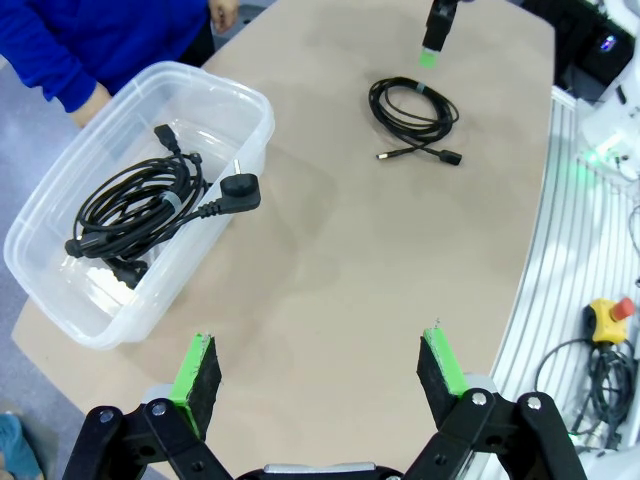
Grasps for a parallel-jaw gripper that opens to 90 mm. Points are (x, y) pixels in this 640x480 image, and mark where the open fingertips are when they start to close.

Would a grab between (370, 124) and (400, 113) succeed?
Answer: Yes

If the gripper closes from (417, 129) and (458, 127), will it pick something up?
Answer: No

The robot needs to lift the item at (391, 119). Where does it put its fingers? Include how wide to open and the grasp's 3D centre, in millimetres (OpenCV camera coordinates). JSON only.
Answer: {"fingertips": [[425, 117], [459, 131]], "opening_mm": 57, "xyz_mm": [193, -189, 520]}

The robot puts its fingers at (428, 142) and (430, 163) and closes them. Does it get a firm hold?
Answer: No

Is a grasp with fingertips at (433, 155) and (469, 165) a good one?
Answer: No

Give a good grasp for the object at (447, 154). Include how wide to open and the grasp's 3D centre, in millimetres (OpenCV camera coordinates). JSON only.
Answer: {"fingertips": [[450, 145], [453, 176]], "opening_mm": 57, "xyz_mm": [194, -125, 496]}

